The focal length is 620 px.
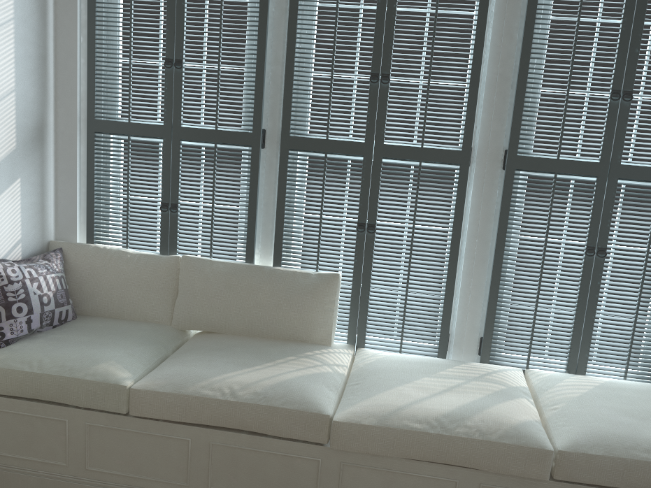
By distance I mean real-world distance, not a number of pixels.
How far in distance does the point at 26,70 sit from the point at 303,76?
124cm

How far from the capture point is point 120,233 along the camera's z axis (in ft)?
10.1

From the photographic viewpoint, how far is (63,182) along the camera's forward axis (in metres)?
3.10

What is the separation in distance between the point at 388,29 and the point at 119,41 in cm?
129

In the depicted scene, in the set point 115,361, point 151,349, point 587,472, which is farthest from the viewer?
point 151,349

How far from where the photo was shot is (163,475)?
241 cm

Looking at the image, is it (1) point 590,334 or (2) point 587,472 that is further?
(1) point 590,334

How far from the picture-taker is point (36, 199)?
2965 mm

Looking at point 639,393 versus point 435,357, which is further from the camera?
point 435,357

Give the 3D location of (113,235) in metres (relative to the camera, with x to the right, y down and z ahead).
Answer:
(-1.05, -0.04, 3.09)

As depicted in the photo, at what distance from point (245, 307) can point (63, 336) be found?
791 mm

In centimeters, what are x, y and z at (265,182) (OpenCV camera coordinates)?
(-29, -29, 296)

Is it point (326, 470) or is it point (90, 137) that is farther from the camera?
point (90, 137)

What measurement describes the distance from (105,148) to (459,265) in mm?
1822

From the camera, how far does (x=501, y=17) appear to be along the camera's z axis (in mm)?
2665

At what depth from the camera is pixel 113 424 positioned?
2.41 meters

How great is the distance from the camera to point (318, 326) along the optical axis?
284 centimetres

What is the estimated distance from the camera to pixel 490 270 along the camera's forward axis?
2864 millimetres

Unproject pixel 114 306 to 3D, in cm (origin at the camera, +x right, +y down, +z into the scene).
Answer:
(-101, 30, 298)

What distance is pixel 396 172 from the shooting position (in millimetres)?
2803

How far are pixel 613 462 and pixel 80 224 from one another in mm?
2602

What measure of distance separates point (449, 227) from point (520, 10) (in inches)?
38.5

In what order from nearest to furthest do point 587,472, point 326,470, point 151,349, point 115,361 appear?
point 587,472 < point 326,470 < point 115,361 < point 151,349
